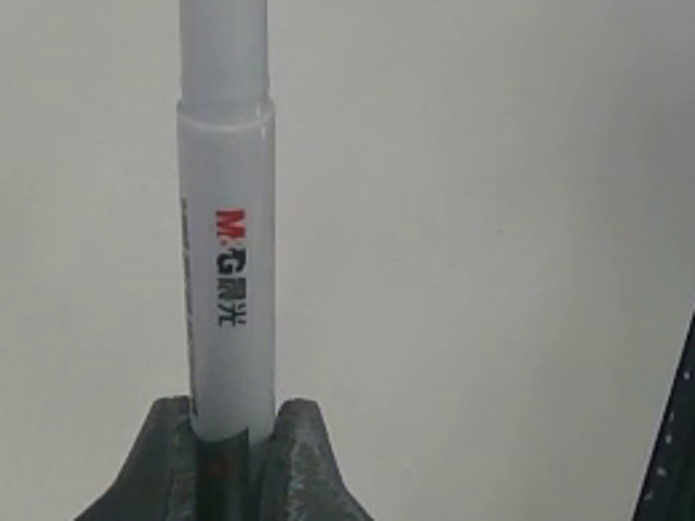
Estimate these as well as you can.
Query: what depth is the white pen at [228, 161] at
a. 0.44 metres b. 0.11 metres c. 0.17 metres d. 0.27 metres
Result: b
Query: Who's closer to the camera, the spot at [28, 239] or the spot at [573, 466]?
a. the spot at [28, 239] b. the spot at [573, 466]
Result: a
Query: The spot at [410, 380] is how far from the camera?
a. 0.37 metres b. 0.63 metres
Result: a
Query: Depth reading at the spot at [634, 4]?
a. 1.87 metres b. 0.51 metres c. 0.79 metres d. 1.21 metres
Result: b
